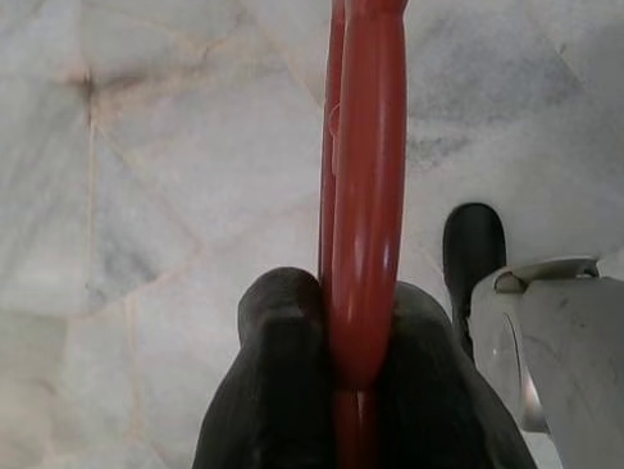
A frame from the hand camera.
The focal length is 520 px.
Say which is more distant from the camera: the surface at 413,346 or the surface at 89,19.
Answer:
The surface at 89,19.
